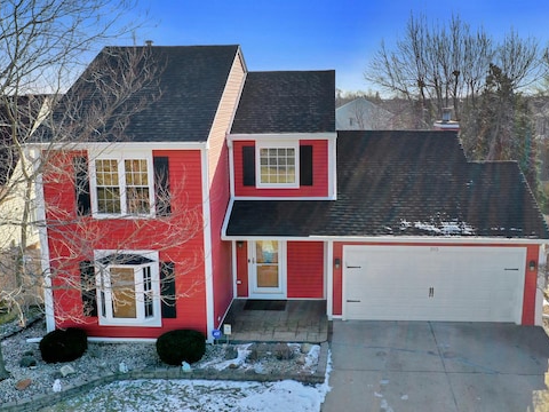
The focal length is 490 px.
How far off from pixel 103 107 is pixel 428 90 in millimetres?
25296

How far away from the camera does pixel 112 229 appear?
1114 centimetres

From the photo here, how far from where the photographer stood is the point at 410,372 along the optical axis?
10.0 metres

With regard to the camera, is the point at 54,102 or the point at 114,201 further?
the point at 114,201

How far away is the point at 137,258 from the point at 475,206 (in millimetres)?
8606

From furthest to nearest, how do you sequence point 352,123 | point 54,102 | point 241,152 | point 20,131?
point 352,123, point 241,152, point 20,131, point 54,102

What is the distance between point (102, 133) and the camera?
10.9 metres

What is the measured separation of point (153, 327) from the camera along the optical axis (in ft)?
38.1

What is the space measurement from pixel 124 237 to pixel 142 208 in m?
0.80

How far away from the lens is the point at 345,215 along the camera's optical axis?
12.6 metres

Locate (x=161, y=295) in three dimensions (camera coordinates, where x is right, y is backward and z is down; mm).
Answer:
(-2548, -11264, 2037)

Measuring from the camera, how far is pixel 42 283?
10.6 meters

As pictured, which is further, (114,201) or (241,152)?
(241,152)

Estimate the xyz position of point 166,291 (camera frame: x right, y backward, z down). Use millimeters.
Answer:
(-2466, -11362, 1950)

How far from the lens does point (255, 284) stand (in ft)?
45.3

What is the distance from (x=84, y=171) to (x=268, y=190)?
471cm

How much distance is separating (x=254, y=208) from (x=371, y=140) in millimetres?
4986

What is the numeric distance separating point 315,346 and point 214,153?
503 cm

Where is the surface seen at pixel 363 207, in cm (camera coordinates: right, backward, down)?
(235, -1287, 5)

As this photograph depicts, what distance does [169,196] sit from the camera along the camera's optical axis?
1077cm

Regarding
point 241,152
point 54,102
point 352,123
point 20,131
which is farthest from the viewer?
point 352,123

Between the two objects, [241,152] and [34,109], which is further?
[241,152]

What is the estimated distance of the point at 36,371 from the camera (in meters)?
10.5
